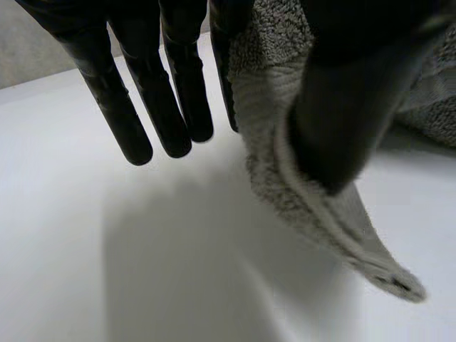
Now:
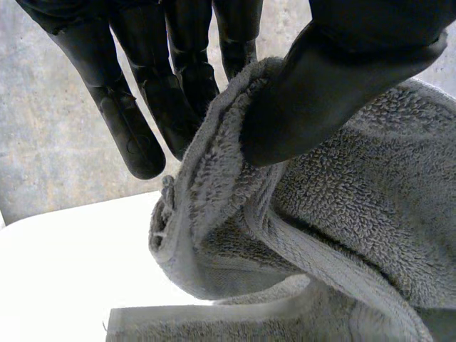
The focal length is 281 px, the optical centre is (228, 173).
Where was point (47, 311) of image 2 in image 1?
[14, 152]
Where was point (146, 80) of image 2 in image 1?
moved
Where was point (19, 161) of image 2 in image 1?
out of view
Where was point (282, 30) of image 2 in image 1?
out of view
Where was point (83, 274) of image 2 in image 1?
[44, 126]
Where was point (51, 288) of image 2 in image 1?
[17, 138]
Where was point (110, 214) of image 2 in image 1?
[70, 80]
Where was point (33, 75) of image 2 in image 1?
out of view
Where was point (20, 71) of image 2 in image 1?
out of view
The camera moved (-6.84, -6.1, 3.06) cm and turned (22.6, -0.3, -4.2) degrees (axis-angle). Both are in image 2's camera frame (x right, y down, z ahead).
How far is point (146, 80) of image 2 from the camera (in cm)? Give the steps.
Same point in image 1: it moved, so can't triangulate
Depth ≈ 12.8 cm
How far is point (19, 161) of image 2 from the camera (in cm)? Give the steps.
Same point in image 1: out of view, so can't triangulate
Depth ≈ 56.0 cm
